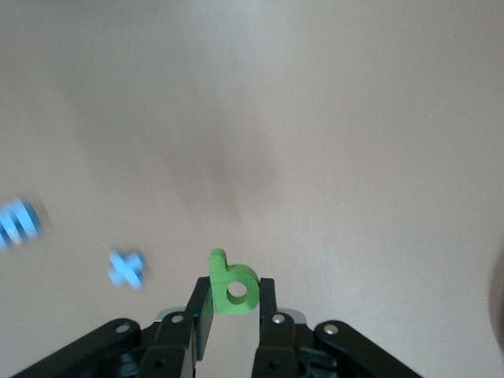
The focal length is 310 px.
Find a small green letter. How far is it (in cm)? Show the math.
Location: (223, 275)
Edges: (210, 283), (258, 278)
Span in the image = √((258 - 210)² + (283 - 278)²) = 48 px
Physical span ≈ 2.4 cm
Depth = focal length · physical span / span in the image = 310 · 2.4 / 48 = 15.5 cm
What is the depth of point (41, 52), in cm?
22.9
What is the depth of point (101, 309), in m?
0.252
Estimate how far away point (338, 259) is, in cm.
24.5
